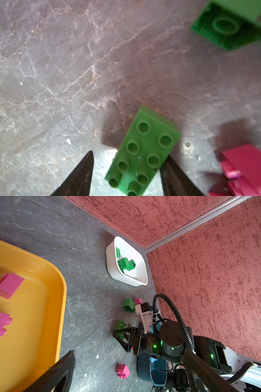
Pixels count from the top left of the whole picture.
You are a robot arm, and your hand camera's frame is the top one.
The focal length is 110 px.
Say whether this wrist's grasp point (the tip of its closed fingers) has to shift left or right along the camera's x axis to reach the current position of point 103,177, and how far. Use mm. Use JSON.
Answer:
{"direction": "left", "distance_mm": 22}

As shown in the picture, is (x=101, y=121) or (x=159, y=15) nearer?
(x=159, y=15)

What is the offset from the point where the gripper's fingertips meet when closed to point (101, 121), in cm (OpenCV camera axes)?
(-2.2, -2.7, 0.9)

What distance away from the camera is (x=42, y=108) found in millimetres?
115

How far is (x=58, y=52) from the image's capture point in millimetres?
102

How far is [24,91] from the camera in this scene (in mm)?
116

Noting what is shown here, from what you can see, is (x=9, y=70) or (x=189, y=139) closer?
(x=189, y=139)

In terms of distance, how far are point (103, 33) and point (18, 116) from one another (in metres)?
0.134

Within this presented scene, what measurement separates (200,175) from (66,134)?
0.424 ft

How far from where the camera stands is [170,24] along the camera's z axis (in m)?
0.083

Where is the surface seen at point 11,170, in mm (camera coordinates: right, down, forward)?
(-157, 89, 139)

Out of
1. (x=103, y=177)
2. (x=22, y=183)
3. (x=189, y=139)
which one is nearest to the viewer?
(x=189, y=139)

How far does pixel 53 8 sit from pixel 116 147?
135 mm

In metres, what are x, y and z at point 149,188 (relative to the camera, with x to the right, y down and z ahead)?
(0.017, 0.079, 0.106)

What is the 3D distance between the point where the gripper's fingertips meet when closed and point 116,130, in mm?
22

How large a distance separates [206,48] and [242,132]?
0.063m

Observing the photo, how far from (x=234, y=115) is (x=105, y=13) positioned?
0.125m

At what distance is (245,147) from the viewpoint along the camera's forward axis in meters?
0.085

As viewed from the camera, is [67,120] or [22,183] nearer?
[67,120]

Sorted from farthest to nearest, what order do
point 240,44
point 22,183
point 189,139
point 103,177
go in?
1. point 22,183
2. point 103,177
3. point 189,139
4. point 240,44

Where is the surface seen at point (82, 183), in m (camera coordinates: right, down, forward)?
(-0.033, 0.055, 0.076)

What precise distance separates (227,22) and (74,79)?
0.388 ft

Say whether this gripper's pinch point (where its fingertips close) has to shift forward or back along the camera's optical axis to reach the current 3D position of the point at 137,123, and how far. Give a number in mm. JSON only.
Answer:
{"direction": "back", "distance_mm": 19}

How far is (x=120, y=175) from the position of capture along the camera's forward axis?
0.277 ft

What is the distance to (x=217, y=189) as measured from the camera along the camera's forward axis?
3.75 inches

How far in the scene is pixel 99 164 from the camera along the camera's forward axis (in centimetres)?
11.2

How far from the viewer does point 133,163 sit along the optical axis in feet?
0.271
